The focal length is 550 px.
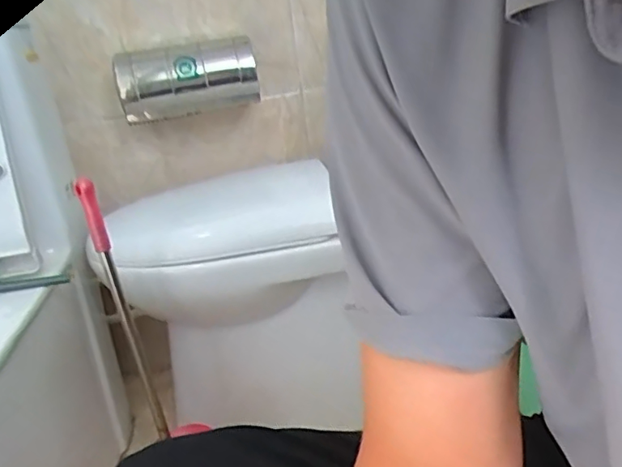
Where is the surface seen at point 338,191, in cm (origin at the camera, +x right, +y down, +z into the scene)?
(1.3, -2.0, 26.8)

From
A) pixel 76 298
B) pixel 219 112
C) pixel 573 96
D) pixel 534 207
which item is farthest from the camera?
pixel 219 112

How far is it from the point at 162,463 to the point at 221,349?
55.7 cm

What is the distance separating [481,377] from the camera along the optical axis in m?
0.244

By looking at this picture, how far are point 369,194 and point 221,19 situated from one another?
2.883ft

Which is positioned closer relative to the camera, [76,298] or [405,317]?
[405,317]

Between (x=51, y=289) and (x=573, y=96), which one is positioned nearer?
(x=573, y=96)

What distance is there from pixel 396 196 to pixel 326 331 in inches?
30.59

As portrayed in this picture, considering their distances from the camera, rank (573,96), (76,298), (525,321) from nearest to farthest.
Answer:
(573,96), (525,321), (76,298)

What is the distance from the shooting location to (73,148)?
3.018 ft

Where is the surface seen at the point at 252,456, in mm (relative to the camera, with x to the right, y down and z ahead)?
(-43, 165, 405)

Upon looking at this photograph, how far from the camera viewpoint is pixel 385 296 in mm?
245

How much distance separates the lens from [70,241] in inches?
35.28

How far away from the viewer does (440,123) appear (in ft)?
0.668

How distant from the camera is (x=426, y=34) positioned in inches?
7.90

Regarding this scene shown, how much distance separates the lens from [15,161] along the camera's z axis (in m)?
0.712

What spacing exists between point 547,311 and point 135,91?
0.845 meters

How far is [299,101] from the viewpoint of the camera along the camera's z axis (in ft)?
3.646

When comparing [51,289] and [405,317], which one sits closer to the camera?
[405,317]

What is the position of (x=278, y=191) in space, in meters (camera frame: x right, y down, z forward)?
(-0.063, -0.080, 1.052)

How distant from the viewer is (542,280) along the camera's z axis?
21.8cm

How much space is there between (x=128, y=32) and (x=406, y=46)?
35.67 inches

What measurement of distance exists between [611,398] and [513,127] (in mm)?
109
